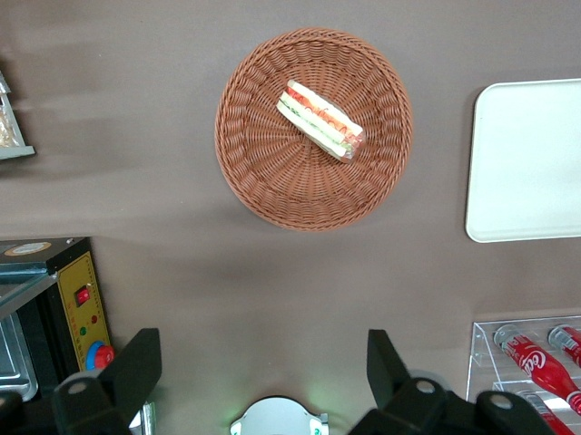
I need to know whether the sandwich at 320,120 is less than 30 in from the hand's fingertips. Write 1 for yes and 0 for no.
1

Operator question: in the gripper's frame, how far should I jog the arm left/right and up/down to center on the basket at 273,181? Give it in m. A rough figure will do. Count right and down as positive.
-0.02, -0.05

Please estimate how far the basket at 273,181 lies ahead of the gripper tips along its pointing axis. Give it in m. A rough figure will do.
0.43

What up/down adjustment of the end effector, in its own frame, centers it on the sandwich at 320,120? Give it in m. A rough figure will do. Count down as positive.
-0.14

